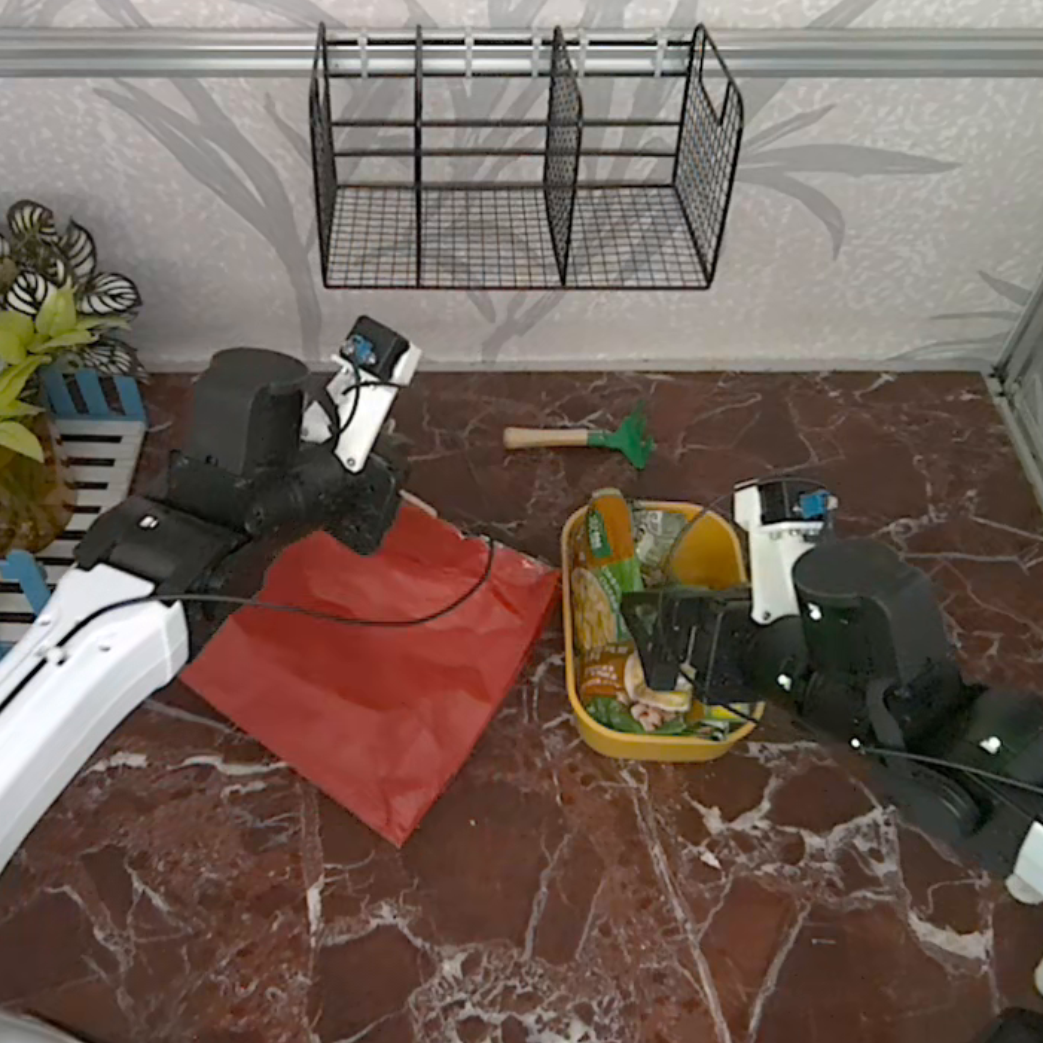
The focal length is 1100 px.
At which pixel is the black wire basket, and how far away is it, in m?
(442, 158), 1.062 m
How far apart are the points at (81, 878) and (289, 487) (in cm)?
42.8
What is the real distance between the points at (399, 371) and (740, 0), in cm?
51.3
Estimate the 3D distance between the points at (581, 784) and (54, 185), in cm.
76.3
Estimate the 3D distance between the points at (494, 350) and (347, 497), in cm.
58.5
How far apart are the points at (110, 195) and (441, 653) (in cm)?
58.0
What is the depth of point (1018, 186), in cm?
110.6
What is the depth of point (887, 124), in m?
1.053
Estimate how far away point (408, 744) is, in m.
0.909
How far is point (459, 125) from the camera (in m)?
1.053
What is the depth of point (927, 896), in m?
0.867
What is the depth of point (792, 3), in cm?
95.8
